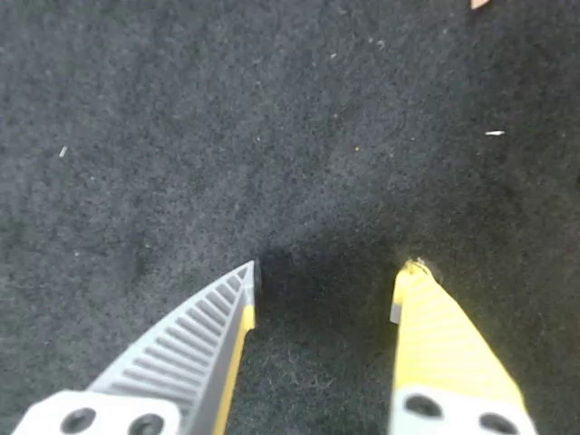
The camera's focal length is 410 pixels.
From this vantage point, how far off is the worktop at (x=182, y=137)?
about 4.6 in
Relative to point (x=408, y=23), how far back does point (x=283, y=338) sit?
about 1.0 in
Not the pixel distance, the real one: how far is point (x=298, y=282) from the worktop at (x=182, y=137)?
about 2.2 in
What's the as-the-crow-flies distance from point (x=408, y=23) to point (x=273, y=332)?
about 3.9 in
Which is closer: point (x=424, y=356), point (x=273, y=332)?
point (x=424, y=356)
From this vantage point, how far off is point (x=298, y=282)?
about 5.1 in
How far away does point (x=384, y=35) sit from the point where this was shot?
about 4.4 in
